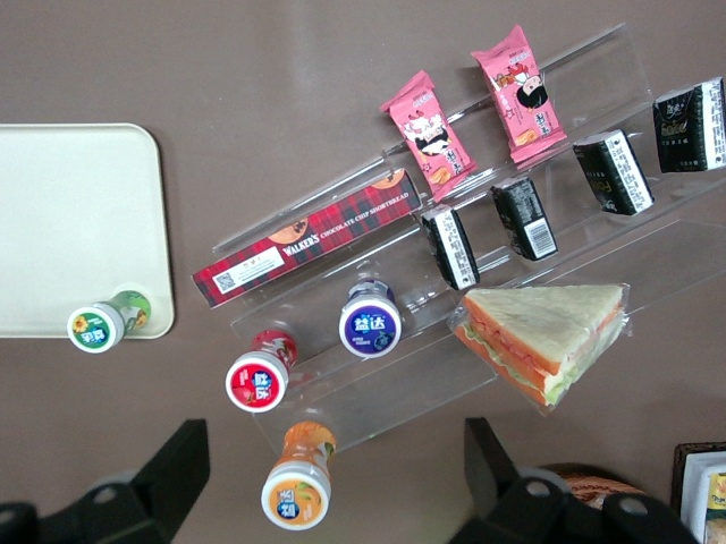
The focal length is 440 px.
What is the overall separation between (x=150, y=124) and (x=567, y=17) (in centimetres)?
49.7

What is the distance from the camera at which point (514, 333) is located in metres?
0.33

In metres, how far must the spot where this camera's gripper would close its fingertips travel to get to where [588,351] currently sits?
0.25

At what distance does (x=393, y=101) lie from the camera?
45.1 cm

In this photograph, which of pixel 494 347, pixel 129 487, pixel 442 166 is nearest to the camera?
pixel 129 487

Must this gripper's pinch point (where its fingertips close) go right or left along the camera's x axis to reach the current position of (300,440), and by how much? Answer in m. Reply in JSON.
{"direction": "left", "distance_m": 0.053}

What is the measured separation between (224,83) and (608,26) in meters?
0.44

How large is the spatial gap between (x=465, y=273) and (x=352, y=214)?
12.1 centimetres

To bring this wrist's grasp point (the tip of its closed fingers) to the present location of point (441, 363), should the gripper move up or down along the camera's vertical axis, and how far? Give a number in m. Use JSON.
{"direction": "down", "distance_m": 0.065}

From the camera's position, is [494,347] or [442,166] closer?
[494,347]

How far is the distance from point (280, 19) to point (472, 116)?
0.804 feet

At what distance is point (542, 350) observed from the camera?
299 millimetres

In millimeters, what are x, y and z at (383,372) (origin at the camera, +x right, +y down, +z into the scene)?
(21, 132, 578)

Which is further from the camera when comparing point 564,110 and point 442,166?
point 564,110

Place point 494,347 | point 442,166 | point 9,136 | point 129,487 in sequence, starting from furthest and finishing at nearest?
point 9,136
point 442,166
point 494,347
point 129,487

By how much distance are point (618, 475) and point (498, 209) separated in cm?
44.6

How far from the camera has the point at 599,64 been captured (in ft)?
1.62

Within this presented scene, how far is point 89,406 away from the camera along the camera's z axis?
23.48 inches

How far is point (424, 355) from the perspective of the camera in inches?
22.52

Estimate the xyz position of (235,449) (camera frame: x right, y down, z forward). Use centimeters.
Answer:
(-18.5, 24.6, 60.6)

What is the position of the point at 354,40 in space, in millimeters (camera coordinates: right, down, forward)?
(-16, -266, 496)

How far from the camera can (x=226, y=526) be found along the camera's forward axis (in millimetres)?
633

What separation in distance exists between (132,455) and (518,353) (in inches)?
22.25

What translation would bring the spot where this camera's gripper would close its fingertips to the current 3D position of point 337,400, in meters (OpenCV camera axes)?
(-0.031, 0.117, 0.427)

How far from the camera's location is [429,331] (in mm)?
564

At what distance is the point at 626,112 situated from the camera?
0.50 metres

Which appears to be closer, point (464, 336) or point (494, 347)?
point (494, 347)
